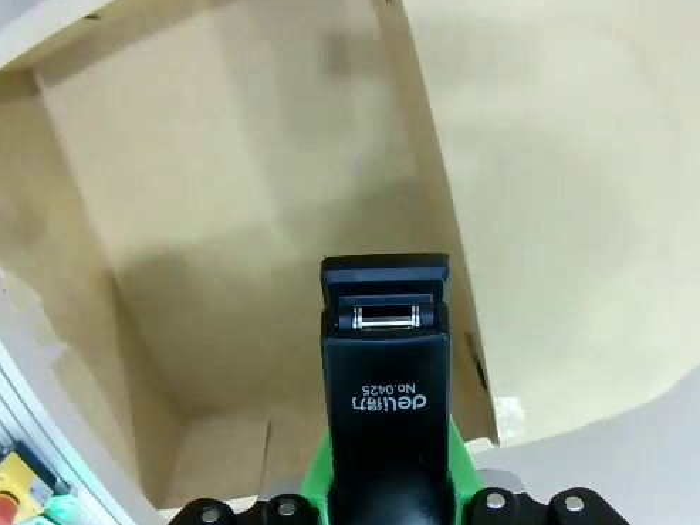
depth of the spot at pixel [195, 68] I'd estimate 232 mm.
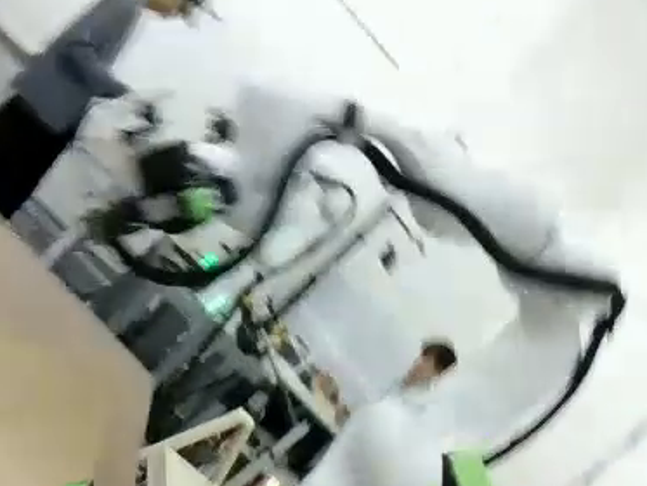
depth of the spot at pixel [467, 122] I'd estimate 4176 mm.
